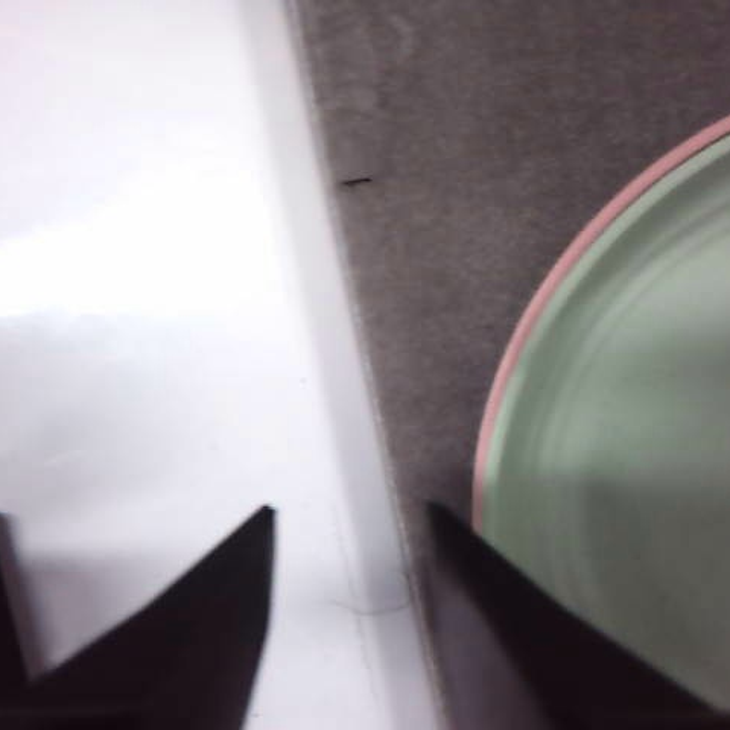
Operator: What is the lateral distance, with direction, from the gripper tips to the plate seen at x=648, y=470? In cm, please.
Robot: 8.0 cm right
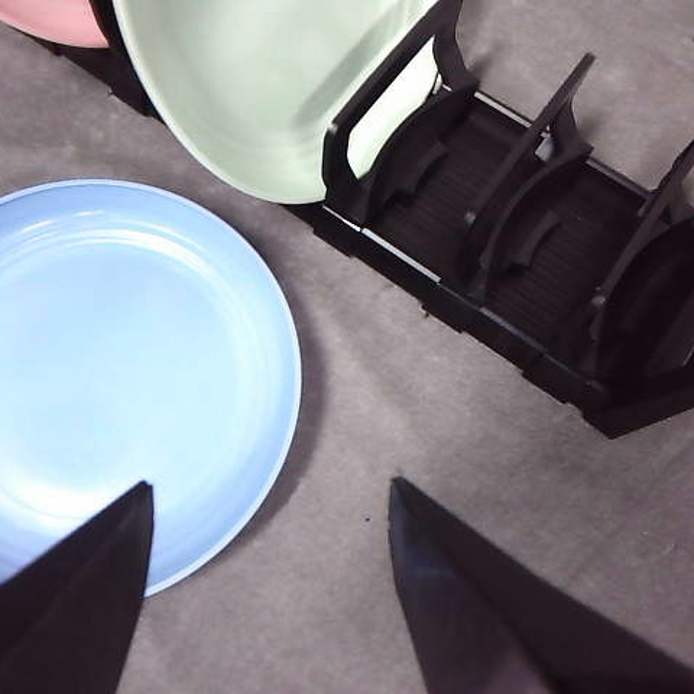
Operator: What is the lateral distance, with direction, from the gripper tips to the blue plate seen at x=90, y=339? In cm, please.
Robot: 8.7 cm left
